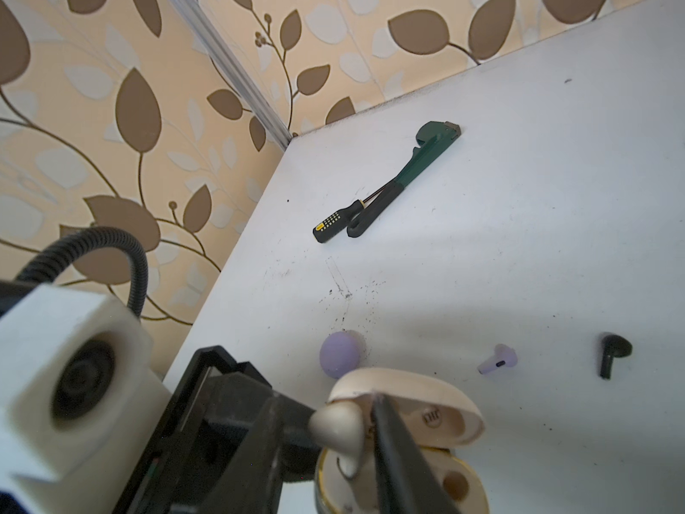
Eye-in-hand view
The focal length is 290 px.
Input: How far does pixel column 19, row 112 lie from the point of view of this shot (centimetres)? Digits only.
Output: 41.0
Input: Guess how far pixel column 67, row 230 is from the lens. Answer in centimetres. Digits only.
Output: 45.5
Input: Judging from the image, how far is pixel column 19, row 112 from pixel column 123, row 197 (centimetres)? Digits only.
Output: 17.0
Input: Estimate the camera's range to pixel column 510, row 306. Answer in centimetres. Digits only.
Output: 28.8
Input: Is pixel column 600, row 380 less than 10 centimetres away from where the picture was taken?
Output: No
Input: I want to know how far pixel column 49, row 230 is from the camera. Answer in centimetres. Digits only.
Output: 43.7
